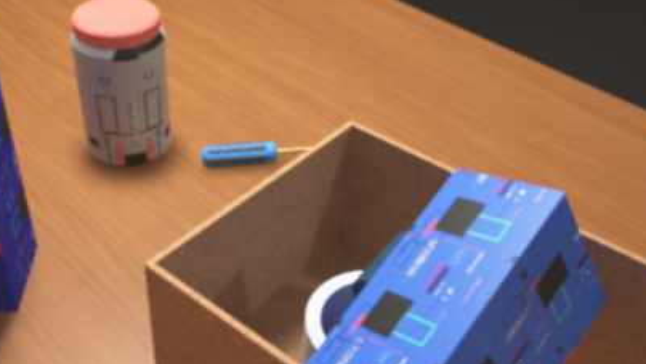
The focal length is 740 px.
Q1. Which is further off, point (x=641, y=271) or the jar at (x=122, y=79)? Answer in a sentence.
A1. The jar at (x=122, y=79) sits farther back.

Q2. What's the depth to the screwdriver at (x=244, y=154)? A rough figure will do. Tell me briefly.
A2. Roughly 68 centimetres from the viewpoint.

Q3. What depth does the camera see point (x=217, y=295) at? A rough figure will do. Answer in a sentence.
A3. It's roughly 49 centimetres from the lens.

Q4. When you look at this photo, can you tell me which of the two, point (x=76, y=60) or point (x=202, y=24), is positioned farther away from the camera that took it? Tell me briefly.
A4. Point (x=202, y=24).

